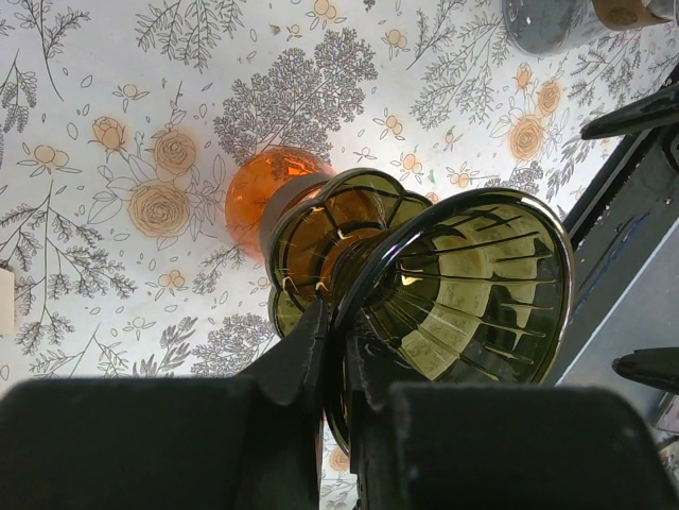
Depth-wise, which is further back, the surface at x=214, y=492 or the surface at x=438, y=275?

the surface at x=438, y=275

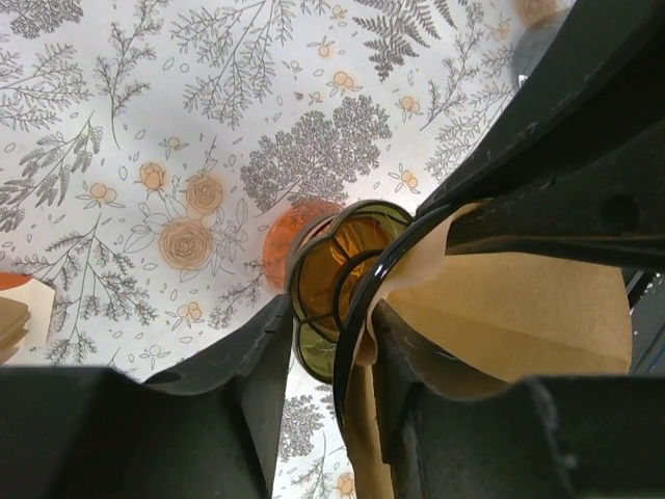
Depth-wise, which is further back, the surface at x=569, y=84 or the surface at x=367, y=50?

the surface at x=367, y=50

